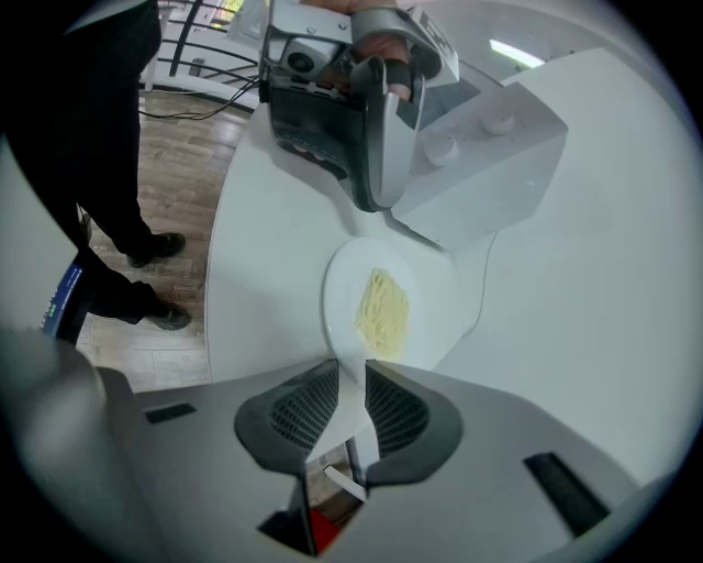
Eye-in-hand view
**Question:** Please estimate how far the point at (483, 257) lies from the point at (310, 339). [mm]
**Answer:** About 573 mm, straight-line.

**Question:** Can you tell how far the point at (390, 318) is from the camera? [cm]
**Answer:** The depth is 17.0 cm.

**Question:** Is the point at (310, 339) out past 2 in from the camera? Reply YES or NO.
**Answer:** YES

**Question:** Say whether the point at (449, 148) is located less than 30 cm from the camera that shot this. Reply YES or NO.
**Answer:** YES

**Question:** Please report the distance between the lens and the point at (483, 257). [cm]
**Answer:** 44.4 cm, roughly.

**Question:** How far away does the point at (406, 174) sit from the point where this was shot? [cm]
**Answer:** It's 10.4 cm away.

